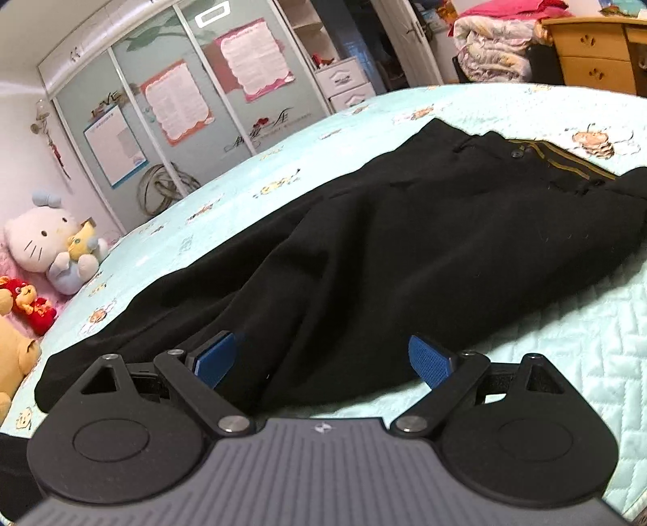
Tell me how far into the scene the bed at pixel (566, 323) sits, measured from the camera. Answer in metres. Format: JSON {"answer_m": 0.15}
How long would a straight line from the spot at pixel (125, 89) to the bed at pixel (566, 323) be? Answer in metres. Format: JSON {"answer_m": 2.91}
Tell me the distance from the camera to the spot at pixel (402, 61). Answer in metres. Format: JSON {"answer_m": 2.81}
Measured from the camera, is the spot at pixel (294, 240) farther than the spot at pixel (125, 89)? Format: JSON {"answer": false}
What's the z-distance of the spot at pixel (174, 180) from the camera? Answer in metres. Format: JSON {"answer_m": 2.29}
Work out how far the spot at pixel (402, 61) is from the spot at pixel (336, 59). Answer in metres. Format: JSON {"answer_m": 0.95}
